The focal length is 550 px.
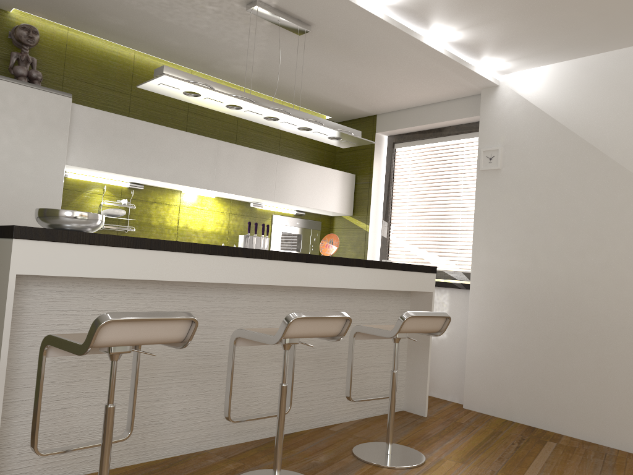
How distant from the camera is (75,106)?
149 inches

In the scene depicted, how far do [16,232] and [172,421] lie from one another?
1299mm

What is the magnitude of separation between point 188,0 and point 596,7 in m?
2.51

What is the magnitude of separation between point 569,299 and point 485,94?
5.95 ft

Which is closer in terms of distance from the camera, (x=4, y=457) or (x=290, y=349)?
(x=4, y=457)

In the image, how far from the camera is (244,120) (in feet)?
17.0

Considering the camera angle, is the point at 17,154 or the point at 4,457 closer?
the point at 4,457

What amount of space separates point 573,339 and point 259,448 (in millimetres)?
2346

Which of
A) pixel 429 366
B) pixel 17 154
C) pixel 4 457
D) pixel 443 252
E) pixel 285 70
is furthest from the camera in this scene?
pixel 443 252

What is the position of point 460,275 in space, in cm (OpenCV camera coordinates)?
(129, 34, 493)

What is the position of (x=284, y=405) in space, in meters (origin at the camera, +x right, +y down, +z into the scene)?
(-0.15, 0.80, 2.61)

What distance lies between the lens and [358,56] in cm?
414

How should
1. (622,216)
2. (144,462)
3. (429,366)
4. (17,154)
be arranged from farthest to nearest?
1. (429,366)
2. (622,216)
3. (17,154)
4. (144,462)

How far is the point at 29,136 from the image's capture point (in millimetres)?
3466

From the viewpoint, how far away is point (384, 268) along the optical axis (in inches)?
149

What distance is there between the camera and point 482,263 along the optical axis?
14.7ft

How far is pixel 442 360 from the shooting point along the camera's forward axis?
4805mm

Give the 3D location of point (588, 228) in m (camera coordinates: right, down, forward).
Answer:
(1.94, -0.06, 3.92)

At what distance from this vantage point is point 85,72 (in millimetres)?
4160

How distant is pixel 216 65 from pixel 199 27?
2.40 ft

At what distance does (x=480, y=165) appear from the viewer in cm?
456

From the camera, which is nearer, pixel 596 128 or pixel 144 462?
pixel 144 462

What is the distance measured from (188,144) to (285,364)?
2395 millimetres
